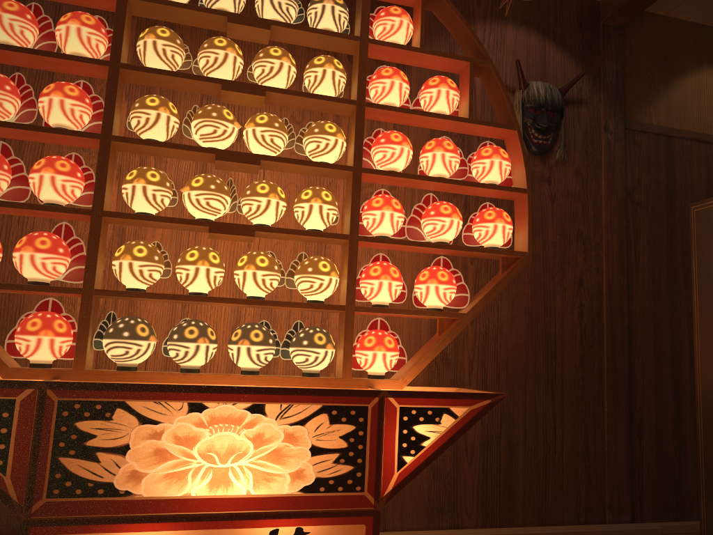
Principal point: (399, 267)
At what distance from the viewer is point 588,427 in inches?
108

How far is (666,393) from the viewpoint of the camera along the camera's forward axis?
114 inches

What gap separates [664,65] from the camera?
3150 millimetres

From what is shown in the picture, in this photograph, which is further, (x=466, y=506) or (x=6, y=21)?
(x=466, y=506)

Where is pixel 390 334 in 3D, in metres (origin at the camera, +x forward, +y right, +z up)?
(1.94, -0.03, -0.21)

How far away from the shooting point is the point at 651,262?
2968mm

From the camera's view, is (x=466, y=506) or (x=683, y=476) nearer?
(x=466, y=506)

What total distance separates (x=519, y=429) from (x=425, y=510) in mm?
529

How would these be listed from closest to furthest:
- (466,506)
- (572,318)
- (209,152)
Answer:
(209,152) < (466,506) < (572,318)

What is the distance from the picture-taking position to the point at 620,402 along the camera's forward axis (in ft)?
9.19

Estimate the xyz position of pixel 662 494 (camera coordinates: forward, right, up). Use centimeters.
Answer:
(281, 120, -104)

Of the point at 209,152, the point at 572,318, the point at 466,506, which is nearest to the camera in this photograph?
the point at 209,152

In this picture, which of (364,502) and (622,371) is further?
(622,371)

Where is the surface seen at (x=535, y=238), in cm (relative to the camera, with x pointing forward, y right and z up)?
(281, 62, 13)

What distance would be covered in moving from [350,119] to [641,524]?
6.98ft

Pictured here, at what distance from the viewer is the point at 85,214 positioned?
1704 mm

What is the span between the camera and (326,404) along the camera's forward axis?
1695mm

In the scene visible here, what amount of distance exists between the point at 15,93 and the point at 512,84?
2014 millimetres

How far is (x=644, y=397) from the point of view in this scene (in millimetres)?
2857

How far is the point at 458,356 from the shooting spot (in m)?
2.62

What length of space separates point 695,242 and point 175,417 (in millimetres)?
1641

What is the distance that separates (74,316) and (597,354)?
2.17 metres

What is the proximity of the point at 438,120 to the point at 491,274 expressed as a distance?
0.88 metres
